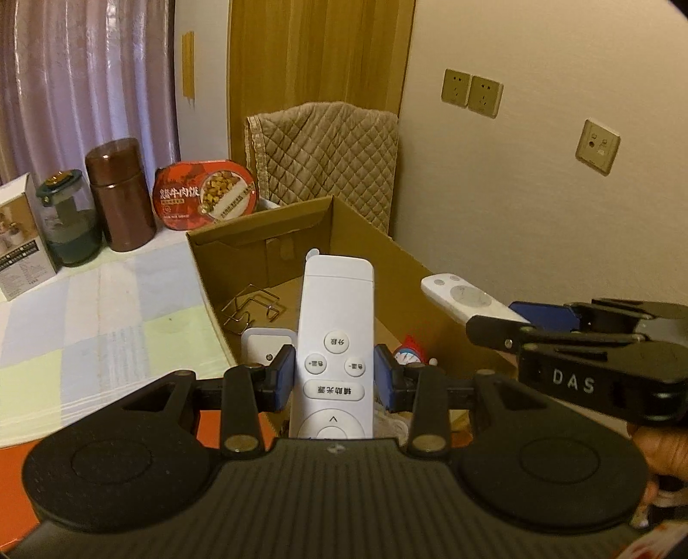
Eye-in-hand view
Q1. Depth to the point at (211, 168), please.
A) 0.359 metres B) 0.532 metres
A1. B) 0.532 metres

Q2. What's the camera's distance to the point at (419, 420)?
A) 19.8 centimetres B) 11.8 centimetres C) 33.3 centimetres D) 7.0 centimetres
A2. D) 7.0 centimetres

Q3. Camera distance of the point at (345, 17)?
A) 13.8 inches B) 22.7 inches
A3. B) 22.7 inches

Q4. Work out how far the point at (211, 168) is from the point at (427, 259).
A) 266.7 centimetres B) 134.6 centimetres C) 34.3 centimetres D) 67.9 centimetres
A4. D) 67.9 centimetres

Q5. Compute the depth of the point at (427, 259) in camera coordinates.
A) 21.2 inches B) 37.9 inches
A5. B) 37.9 inches

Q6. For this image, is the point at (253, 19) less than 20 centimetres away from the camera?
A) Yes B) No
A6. B) No

